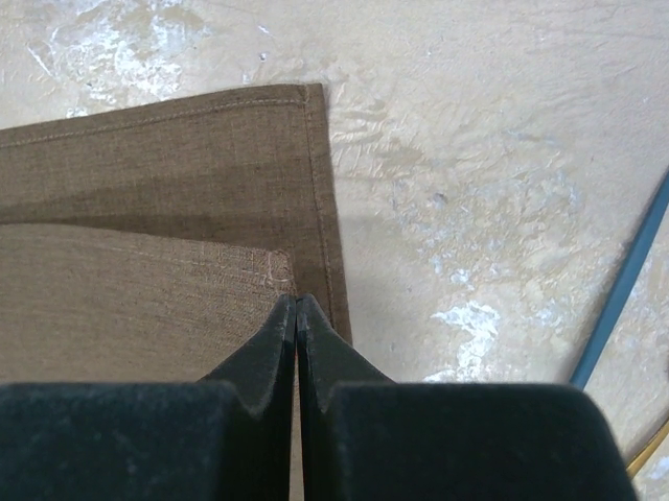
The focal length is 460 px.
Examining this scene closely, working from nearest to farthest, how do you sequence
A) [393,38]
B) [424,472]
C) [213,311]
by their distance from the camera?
[424,472]
[393,38]
[213,311]

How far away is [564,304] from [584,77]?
4.31 inches

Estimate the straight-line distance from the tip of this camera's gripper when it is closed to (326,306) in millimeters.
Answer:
94

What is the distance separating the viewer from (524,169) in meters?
0.229

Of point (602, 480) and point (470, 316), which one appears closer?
point (602, 480)

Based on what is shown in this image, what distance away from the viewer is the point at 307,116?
23.0 cm

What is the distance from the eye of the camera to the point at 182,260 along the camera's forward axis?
242mm

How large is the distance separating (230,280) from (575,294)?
176 millimetres

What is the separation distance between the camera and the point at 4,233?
24.9 centimetres

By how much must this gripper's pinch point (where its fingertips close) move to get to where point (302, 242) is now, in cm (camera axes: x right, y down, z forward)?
(-0.4, -2.2, 9.0)

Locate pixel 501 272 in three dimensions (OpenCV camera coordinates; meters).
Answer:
(0.084, 0.011, 0.235)

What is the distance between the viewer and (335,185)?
0.234 meters

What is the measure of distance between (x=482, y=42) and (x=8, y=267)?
287mm

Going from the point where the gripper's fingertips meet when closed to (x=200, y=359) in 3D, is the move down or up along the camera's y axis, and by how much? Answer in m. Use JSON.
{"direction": "down", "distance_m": 0.044}

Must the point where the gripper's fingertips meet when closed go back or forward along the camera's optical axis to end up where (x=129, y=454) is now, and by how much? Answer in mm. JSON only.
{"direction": "back", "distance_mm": 119}

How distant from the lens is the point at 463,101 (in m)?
0.226

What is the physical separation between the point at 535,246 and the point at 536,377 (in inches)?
2.69

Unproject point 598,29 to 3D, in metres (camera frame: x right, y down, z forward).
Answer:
(0.122, -0.102, 0.219)

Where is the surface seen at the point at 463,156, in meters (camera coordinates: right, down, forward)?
(0.063, -0.046, 0.229)

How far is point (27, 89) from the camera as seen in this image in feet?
0.771

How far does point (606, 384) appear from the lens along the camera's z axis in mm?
240

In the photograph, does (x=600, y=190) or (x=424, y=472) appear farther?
(x=600, y=190)

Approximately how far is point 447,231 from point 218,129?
12.8 cm

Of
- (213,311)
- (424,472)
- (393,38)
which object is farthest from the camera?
(213,311)

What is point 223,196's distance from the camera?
0.237 m

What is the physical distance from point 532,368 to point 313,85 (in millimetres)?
184
